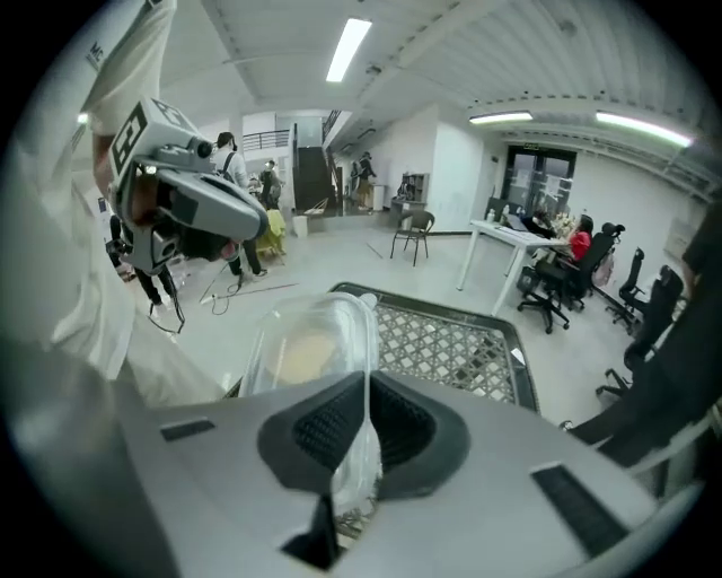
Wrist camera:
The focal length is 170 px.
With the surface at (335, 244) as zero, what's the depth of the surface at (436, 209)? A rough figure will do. 0.5 m
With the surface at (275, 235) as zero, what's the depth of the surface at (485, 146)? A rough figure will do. 0.8 m
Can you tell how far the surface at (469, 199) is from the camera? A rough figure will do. 3.4 m
